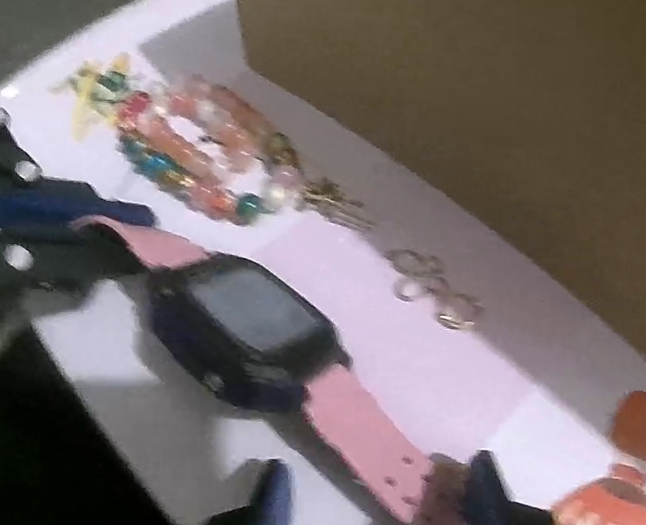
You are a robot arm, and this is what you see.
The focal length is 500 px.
Q: I'm checking: the spot at pixel x=80, y=36 further than 50 cm from the camera?
A: no
Q: I'd like to know which is nearer the camera: the spot at pixel x=508, y=182 or the spot at pixel x=1, y=54.
A: the spot at pixel x=508, y=182
Q: How far off is the spot at pixel x=118, y=448 from whoever took this picture?
A: 12.5 cm
Q: Looking at this photo, what's the depth of the spot at pixel x=324, y=87?
A: 17.7 cm
Q: What is the depth value of the spot at pixel x=470, y=44?
A: 10.9 cm
Q: What distance is there between the spot at pixel x=1, y=54 and the spot at pixel x=118, y=448?
A: 180.0 cm
Q: Please give distance of the spot at pixel x=80, y=36 from the spot at pixel x=470, y=44.
A: 25.8 cm
Q: Distance of the spot at pixel x=206, y=212 from the lens?
A: 16.7 cm
